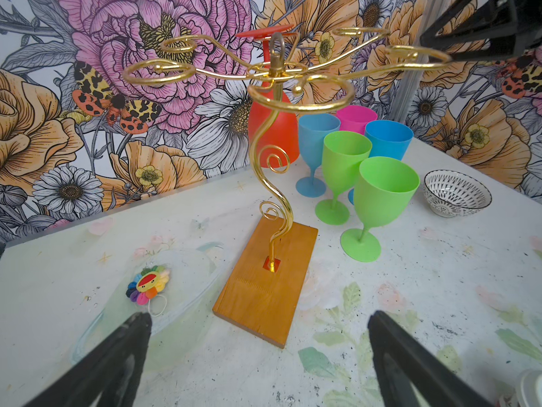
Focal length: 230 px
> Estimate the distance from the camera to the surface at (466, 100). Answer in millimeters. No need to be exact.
approximately 666 millimetres
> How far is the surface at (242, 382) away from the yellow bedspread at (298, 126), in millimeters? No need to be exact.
not in view
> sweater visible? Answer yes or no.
no
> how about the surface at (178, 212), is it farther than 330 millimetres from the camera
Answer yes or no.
yes
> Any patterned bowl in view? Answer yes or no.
yes
